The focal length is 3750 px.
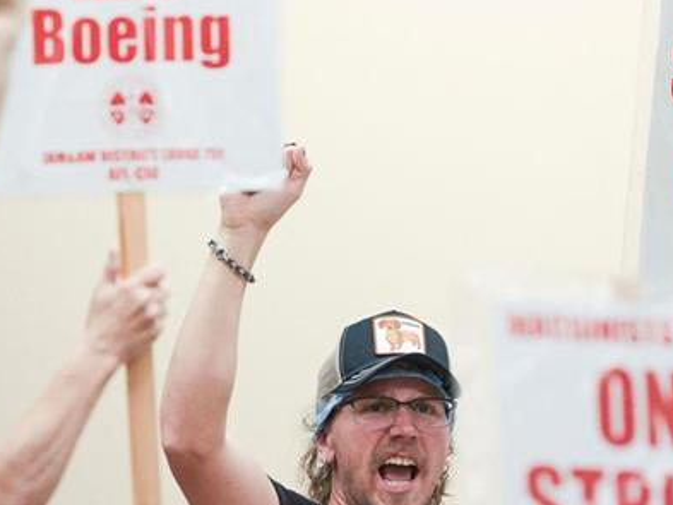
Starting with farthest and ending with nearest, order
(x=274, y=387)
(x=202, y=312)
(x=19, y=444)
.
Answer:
(x=274, y=387) > (x=202, y=312) > (x=19, y=444)

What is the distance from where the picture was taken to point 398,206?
10.5 m

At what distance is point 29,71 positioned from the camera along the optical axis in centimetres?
520

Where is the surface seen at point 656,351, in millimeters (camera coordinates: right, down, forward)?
(420, 130, 4929)

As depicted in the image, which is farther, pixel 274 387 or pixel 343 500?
pixel 274 387

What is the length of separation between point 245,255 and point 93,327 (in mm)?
1071

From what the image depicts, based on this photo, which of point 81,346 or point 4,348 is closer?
point 81,346

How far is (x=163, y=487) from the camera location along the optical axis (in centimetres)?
1052

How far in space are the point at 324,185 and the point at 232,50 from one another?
5.24 meters

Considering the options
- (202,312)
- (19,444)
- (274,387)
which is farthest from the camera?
(274,387)

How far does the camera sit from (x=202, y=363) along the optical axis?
5831 millimetres

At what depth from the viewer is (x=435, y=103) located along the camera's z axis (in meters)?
10.5

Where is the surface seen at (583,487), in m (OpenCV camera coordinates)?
(0.32, 0.31, 4.91)

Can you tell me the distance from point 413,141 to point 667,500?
18.4 feet

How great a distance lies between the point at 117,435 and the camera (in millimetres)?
10604

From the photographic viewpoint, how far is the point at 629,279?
5007mm

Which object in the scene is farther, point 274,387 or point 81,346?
point 274,387

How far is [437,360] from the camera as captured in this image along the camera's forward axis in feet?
22.7

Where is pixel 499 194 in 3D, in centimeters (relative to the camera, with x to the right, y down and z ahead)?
(45, -16, 1049)

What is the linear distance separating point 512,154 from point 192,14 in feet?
17.5

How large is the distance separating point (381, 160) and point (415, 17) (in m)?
0.41

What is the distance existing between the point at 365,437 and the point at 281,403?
360 centimetres

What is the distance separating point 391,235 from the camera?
10.5m
